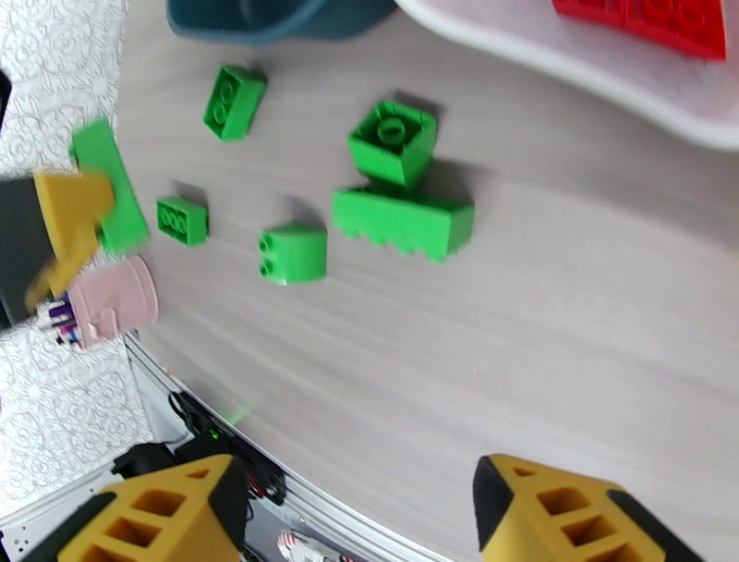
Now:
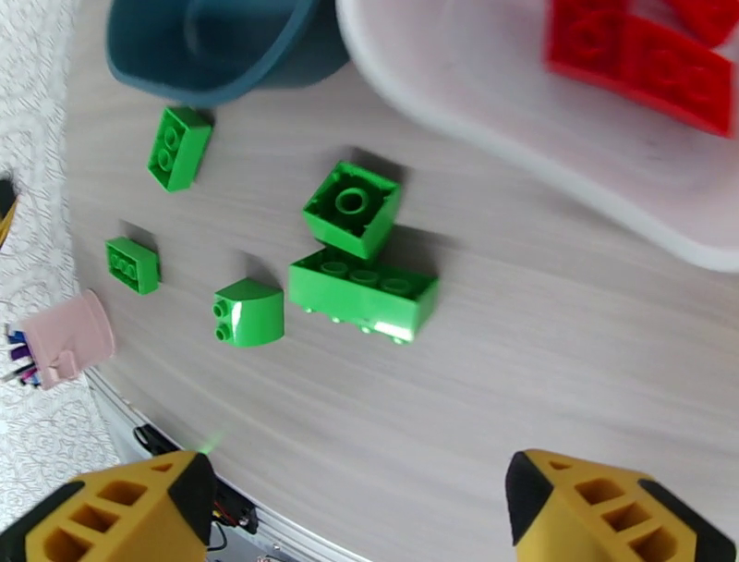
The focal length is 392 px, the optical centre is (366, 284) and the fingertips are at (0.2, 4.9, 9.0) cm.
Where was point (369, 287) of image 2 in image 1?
[406, 204]
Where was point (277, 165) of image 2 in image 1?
[325, 112]
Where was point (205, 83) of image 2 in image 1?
[260, 26]
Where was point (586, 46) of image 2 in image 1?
out of view
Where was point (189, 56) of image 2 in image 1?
[243, 18]
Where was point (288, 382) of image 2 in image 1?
[328, 326]
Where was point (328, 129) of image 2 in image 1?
[371, 77]
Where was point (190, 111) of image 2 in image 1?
[244, 69]
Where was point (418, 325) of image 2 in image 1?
[454, 246]
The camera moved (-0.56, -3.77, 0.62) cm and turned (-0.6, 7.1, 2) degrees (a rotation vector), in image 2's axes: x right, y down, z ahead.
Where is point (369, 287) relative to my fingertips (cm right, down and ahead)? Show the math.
Match in image 1: (406, 204)
Lens distortion: small
With the camera's turn undone = (406, 204) rotated by (0.6, -7.1, -2) degrees = (354, 200)
Disparity in y = 200 - 287 = -87 px
Pixels from centre = 200 - 284 = -84 px
Depth = (focal length · move down - pixels from centre · move ahead) / disparity = (392 · (-3.77) - (-84) · 0.62) / (-87) = (-1477.84 - (-52.08)) / (-87) = -1425.76 / (-87) = 16.4 cm
Right of the camera = (x - centre x) · depth / focal length = (369 - 366) · 16.4 / 392 = 0.1 cm
Down from the camera = (y - centre y) · depth / focal length = (287 - 284) · 16.4 / 392 = 0.1 cm
From the fingertips = (right, down, depth) - fingertips = (0.1, 0.1, 16.4) - (0.2, 4.9, 9.0) = (-0.1, -4.8, 7.4) cm
Between the fingers? no
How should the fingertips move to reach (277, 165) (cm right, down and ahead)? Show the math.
Match in image 1: (325, 112)
Lens distortion: too large to triangulate
Estimated depth ≈ 20.1 cm
Right of the camera ≈ -4.8 cm
Down from the camera ≈ -6.4 cm
From the fingertips = (right, down, depth) - fingertips = (-4.8, -6.4, 20.1) - (0.2, 4.9, 9.0) = (-5.0, -11.3, 11.1) cm
Between the fingers? no
